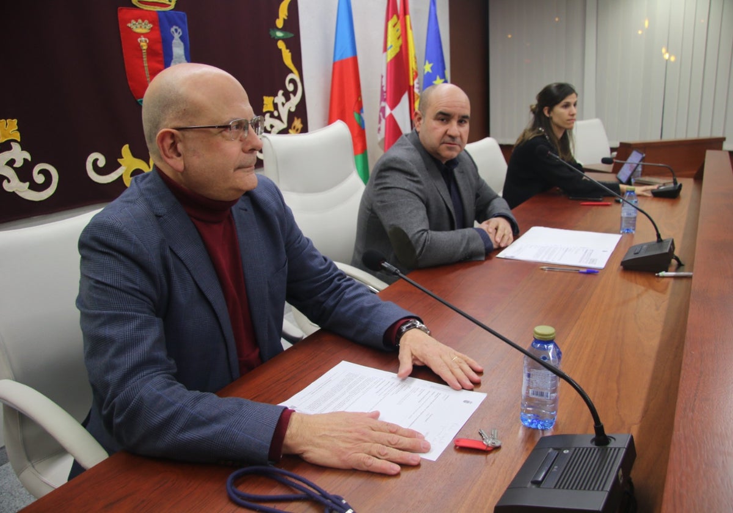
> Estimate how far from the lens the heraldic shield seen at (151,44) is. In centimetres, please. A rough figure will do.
239
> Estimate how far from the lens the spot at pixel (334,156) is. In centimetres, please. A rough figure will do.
233
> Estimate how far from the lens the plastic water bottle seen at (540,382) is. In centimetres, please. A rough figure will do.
114
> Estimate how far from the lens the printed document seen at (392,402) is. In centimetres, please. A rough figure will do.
119
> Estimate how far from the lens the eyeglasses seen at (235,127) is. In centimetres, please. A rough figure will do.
129
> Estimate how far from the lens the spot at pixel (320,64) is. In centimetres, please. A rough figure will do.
324
